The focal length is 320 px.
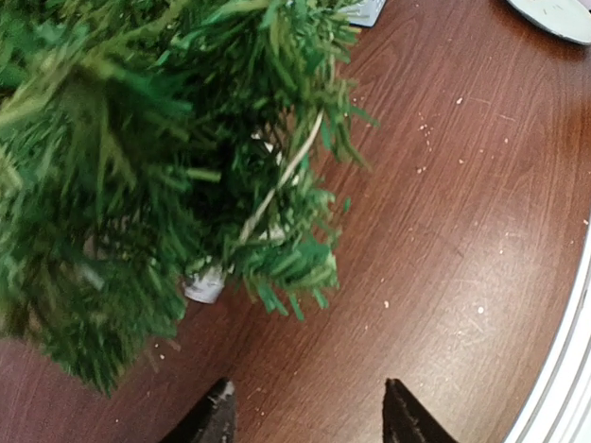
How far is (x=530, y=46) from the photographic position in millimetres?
307

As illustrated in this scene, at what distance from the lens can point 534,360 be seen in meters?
0.197

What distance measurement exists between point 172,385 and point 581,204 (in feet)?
1.402

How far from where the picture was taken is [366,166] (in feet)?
0.895

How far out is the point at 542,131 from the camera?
264mm

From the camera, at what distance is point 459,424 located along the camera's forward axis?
0.632 ft

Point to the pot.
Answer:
(205,284)

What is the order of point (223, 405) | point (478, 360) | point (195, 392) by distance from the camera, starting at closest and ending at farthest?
point (223, 405)
point (478, 360)
point (195, 392)

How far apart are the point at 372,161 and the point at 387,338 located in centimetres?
15.4

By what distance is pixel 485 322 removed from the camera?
0.711 feet

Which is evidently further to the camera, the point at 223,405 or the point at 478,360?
the point at 478,360

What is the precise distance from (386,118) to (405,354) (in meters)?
0.215

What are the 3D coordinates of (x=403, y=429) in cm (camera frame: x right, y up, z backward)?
(2.8, -5.5, -6.9)

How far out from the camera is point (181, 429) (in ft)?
0.201

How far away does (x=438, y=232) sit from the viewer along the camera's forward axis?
0.811 feet

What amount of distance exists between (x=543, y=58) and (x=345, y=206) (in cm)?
36.1

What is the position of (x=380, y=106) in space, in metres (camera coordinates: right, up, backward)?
(0.084, 0.116, -0.296)

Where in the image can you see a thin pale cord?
[297,160]

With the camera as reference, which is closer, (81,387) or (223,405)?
(223,405)
